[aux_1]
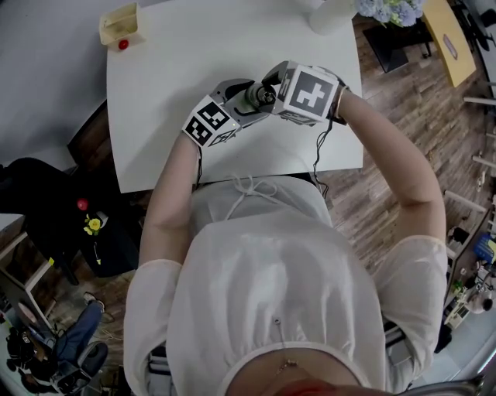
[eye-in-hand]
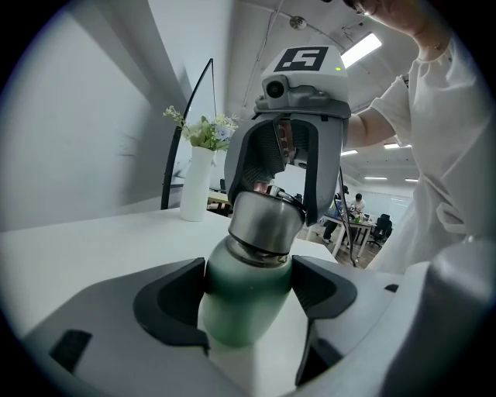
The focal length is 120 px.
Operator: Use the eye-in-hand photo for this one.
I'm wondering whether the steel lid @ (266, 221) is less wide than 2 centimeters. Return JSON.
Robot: {"estimate": false}
